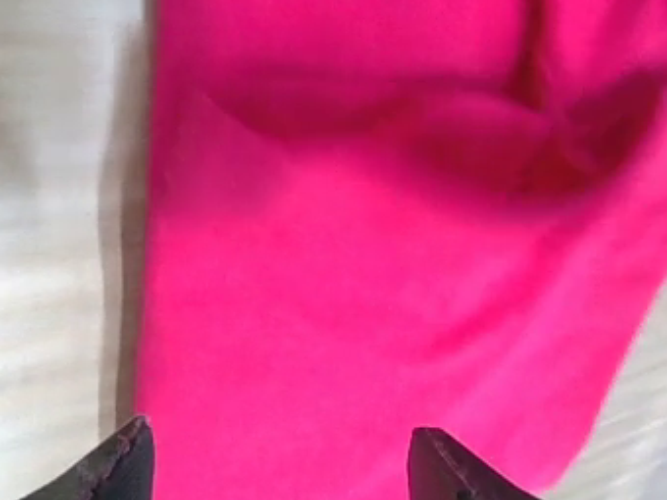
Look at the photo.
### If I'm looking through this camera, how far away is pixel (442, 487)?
roughly 113 mm

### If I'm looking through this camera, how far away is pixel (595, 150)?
roughly 263 mm

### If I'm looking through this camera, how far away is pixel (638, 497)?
roughly 520 mm

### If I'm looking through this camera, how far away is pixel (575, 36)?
roughly 241 mm

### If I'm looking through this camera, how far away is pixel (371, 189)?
roughly 222 mm

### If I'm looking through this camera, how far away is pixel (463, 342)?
roughly 276 mm

